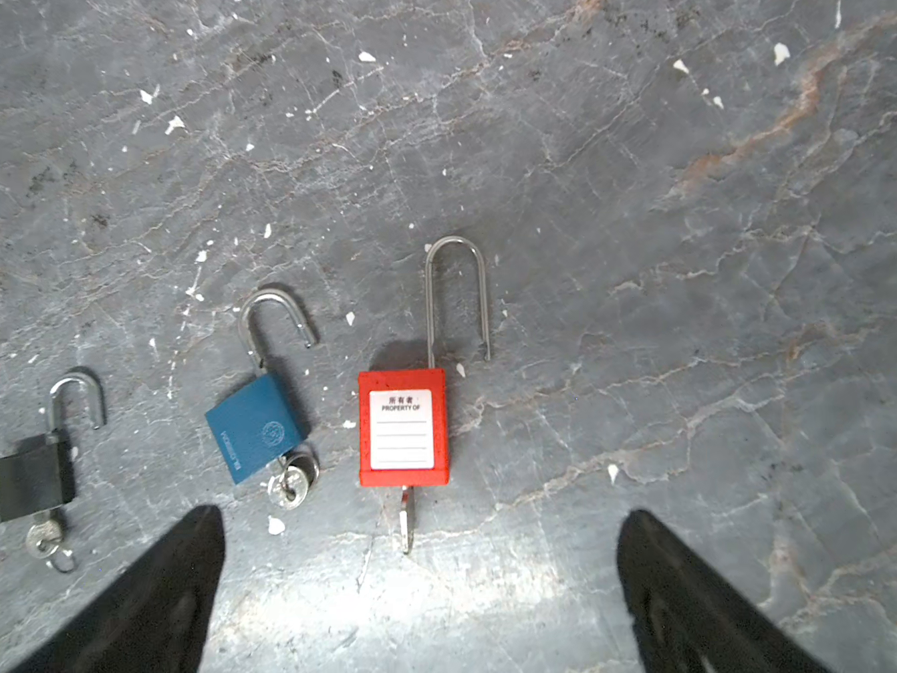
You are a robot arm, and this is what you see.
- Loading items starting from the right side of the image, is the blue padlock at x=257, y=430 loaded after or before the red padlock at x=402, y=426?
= after
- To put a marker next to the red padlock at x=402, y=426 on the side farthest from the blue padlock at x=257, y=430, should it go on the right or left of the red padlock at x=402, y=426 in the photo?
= right
